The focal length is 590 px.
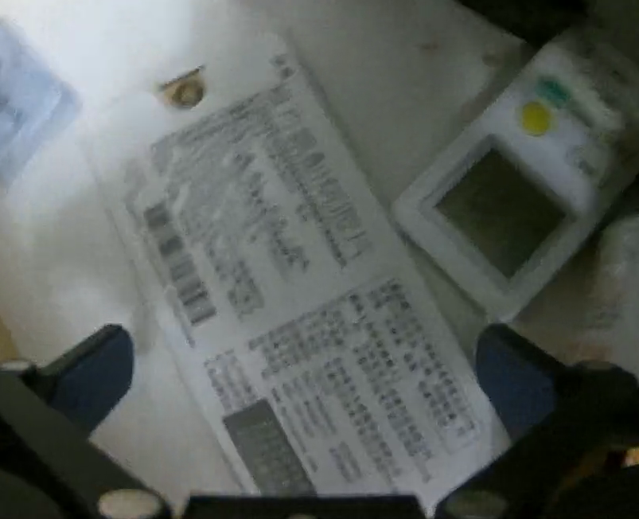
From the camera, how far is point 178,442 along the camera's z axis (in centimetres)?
18.0

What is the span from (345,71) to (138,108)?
0.234 feet

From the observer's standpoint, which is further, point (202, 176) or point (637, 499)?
point (202, 176)

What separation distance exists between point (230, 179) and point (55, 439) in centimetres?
12.7

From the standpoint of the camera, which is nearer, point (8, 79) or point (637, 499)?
point (637, 499)

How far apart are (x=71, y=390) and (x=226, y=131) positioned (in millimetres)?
112

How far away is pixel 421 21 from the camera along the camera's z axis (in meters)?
0.192

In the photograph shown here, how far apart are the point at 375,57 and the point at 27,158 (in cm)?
12.9

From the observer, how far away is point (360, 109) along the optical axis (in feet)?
0.617

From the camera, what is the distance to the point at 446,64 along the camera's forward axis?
0.622 ft

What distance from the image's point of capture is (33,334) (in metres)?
0.190

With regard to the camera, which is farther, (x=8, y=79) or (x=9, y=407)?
(x=8, y=79)

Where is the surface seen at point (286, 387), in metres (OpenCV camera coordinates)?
(-0.010, 0.040, 0.181)

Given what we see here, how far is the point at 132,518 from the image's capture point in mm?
56

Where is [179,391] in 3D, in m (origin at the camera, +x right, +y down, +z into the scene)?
(-0.044, 0.042, 0.183)

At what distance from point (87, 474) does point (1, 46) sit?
0.200 m

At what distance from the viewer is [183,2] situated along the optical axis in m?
0.195

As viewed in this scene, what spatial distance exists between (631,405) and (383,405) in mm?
106

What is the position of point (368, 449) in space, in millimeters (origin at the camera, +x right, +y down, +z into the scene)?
(15, 59, 177)

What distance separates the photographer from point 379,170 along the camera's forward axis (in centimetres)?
18.6

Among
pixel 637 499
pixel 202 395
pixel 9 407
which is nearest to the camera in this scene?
pixel 637 499

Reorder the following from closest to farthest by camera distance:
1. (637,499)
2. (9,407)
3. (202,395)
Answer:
1. (637,499)
2. (9,407)
3. (202,395)

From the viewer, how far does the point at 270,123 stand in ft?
0.616
